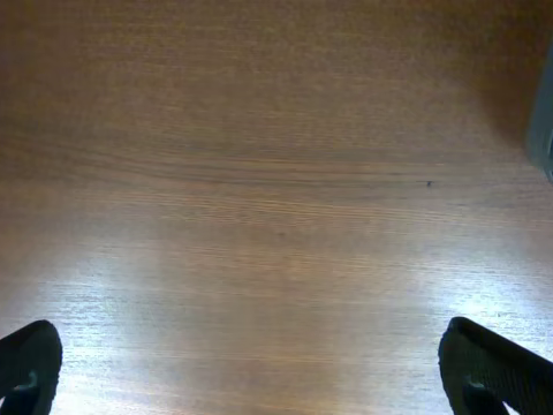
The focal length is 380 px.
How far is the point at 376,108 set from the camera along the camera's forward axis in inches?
11.56

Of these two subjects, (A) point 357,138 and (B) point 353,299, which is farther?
(B) point 353,299

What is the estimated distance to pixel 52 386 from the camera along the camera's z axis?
89 millimetres

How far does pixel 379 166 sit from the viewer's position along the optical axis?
0.31 metres

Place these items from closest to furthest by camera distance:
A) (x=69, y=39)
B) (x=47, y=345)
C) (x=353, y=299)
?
1. (x=47, y=345)
2. (x=69, y=39)
3. (x=353, y=299)

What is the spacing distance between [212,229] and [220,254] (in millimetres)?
24

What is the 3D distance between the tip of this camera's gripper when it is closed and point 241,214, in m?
0.23

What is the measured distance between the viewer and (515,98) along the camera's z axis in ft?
0.96

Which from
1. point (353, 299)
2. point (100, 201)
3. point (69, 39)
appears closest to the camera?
point (69, 39)

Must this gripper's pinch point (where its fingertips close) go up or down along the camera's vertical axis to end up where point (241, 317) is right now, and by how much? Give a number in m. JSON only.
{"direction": "down", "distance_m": 0.071}

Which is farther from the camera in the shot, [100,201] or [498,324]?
[498,324]

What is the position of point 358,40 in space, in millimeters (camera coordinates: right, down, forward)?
(60, -123, 277)

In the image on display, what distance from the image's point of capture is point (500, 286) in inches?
13.56

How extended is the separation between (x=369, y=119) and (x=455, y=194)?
98mm

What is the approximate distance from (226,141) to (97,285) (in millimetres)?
185

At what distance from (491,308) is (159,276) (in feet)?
1.01

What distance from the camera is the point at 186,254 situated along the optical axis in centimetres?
33.3

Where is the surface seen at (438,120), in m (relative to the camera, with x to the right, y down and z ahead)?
(0.126, -0.068, 0.297)

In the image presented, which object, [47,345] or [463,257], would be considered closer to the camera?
[47,345]

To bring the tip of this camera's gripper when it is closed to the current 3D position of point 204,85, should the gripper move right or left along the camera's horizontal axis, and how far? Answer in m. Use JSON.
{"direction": "left", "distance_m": 0.051}

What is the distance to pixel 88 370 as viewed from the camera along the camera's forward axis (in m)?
0.38

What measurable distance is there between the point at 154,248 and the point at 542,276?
34.7 cm

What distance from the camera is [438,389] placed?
383 millimetres

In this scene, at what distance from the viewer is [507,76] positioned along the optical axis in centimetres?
28.6

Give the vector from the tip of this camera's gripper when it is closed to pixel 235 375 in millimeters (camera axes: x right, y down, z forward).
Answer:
(-37, 137, 283)

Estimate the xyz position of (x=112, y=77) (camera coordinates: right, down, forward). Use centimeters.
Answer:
(-12.8, -10.1, 28.4)

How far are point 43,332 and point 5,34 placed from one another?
292 mm
